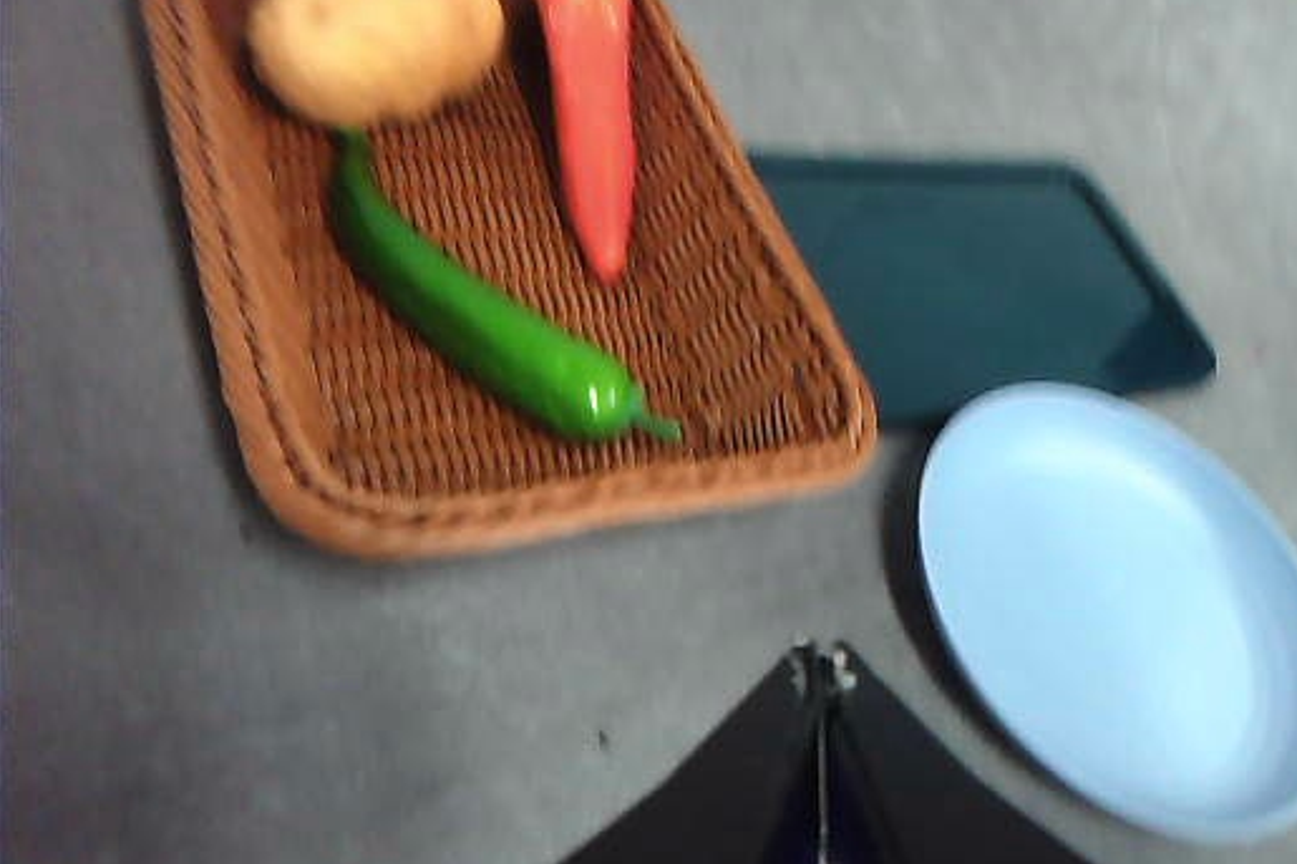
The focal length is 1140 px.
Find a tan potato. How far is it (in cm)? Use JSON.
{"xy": [373, 26], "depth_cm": 40.0}
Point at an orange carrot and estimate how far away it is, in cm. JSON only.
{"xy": [590, 99], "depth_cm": 44.8}
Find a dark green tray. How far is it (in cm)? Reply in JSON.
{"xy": [970, 275], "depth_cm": 55.3}
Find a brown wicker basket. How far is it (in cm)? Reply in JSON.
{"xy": [275, 437], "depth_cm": 28.6}
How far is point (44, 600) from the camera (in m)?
0.301
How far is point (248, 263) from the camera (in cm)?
31.7
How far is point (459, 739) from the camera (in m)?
0.325
